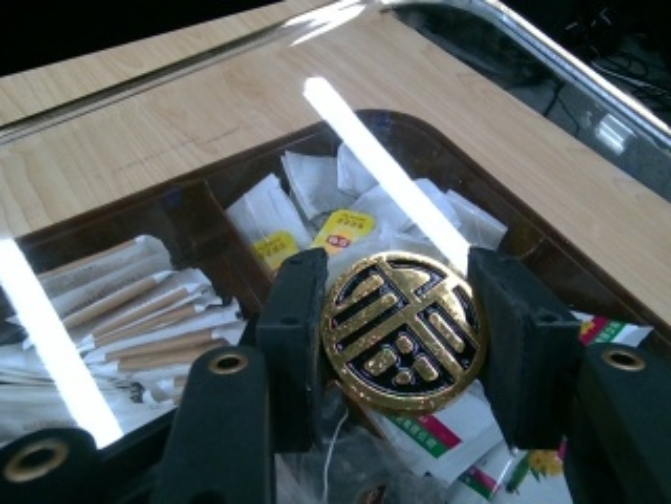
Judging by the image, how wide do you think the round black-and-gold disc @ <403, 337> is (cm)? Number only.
3
